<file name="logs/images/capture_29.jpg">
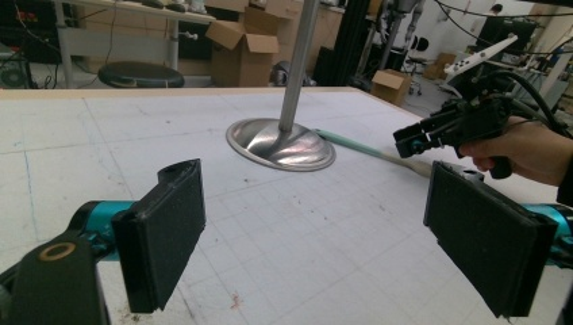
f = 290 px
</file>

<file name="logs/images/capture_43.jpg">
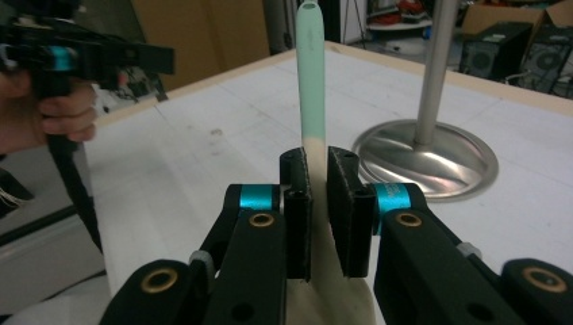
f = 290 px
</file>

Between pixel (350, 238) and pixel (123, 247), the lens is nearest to pixel (350, 238).
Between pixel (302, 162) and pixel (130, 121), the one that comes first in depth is pixel (302, 162).
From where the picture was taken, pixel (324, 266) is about 10.4 cm away.
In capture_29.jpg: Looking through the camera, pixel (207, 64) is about 258.0 cm away.
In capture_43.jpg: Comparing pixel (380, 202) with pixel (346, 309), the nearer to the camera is pixel (380, 202).
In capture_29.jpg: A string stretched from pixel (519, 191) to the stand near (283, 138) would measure 35.9 cm.
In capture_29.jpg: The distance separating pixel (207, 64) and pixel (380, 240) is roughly 261.2 cm.
